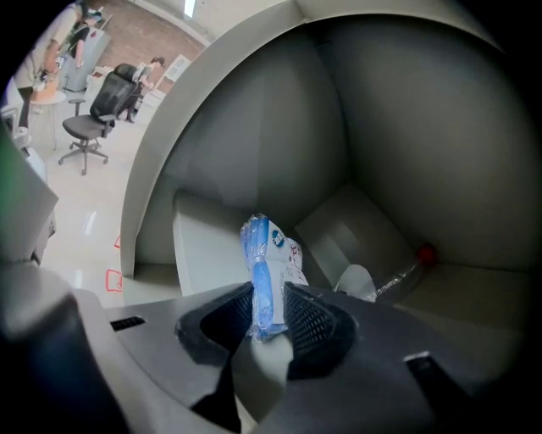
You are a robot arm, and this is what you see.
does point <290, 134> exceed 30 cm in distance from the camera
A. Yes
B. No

B.

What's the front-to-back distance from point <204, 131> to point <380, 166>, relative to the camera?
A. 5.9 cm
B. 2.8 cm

A.

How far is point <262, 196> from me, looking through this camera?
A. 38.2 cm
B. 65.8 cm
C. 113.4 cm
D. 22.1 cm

D.

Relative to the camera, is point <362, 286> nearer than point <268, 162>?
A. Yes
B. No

B.

